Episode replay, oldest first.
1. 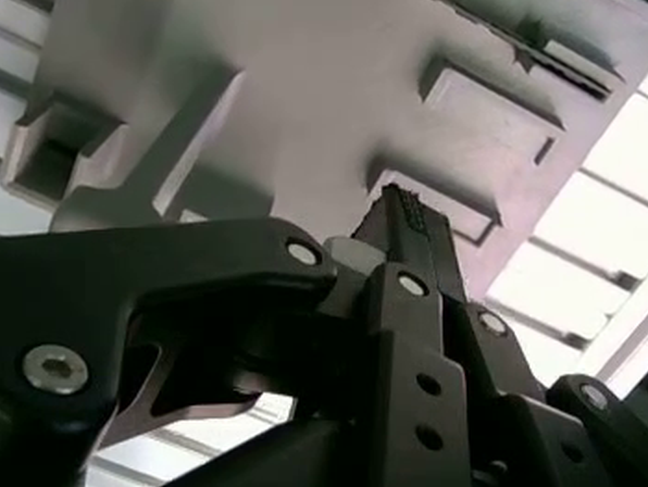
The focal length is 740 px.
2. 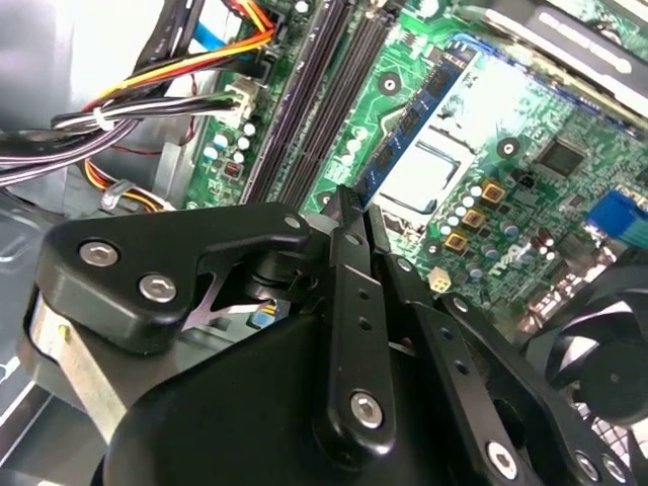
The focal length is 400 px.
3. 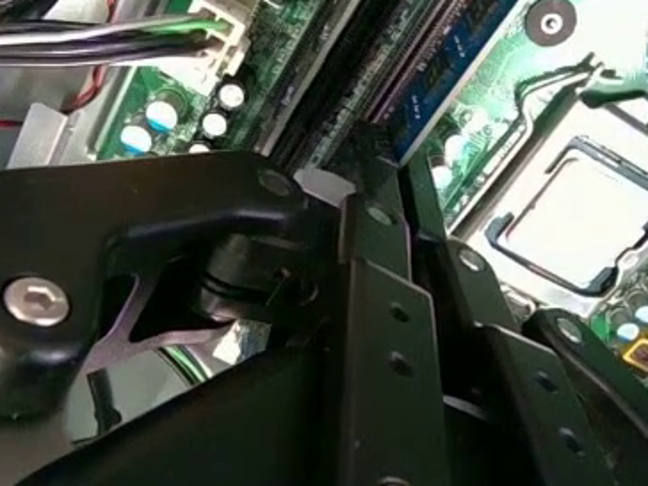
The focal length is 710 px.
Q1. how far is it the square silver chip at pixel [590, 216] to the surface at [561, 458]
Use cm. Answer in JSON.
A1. {"value_cm": 11}

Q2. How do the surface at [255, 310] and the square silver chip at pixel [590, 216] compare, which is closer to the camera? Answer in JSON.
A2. {"value": "surface at [255, 310]"}

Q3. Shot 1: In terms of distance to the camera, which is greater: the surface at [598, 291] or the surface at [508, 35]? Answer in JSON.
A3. {"value": "surface at [598, 291]"}

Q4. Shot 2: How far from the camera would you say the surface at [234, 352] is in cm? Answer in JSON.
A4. {"value_cm": 7}

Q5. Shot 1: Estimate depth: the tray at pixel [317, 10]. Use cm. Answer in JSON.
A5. {"value_cm": 28}

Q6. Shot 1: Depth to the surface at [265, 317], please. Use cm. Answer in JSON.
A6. {"value_cm": 11}

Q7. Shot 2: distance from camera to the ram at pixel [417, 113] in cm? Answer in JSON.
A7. {"value_cm": 15}

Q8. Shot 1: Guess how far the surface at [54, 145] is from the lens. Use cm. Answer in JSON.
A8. {"value_cm": 31}

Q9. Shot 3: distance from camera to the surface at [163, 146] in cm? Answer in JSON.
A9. {"value_cm": 18}

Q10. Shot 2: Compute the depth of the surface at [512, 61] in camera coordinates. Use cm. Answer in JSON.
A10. {"value_cm": 19}

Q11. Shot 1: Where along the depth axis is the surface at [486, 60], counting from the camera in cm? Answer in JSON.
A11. {"value_cm": 29}

